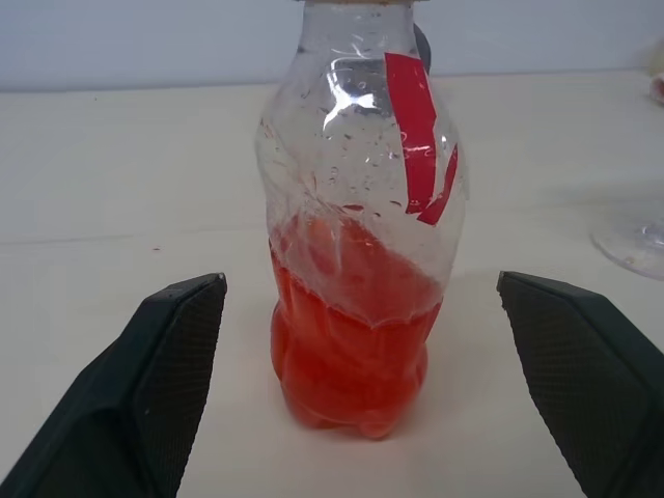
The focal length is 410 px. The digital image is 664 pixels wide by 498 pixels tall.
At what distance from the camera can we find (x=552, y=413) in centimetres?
8.0

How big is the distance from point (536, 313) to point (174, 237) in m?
0.241

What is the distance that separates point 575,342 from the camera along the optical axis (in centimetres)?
7.3

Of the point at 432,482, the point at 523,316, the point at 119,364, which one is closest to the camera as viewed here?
the point at 119,364

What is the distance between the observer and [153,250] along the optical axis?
26.1 centimetres

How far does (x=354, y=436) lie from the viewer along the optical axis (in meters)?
0.158

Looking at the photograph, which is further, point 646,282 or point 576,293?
point 646,282

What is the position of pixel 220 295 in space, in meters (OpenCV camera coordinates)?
(-0.028, 0.011, 0.102)

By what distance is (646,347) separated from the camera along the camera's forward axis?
0.064m

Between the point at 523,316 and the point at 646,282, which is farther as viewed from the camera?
the point at 646,282

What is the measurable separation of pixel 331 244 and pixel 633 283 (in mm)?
213

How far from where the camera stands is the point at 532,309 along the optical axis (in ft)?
0.287

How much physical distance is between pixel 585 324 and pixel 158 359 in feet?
0.234

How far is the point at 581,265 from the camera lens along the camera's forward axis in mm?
246

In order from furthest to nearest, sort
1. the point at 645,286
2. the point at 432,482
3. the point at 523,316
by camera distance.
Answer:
the point at 645,286 > the point at 432,482 > the point at 523,316

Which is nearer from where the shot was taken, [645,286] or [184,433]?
[184,433]

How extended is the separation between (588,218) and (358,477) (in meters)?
0.247

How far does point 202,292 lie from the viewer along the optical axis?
0.287 ft

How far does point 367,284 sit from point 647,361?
6.3 cm

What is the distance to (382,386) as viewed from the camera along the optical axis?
0.138 meters

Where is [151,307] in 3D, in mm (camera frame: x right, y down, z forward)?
(-33, 10, 75)

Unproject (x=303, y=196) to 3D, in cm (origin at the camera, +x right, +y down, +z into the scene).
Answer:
(-0.8, -1.4, 10.8)

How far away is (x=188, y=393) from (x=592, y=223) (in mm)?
297
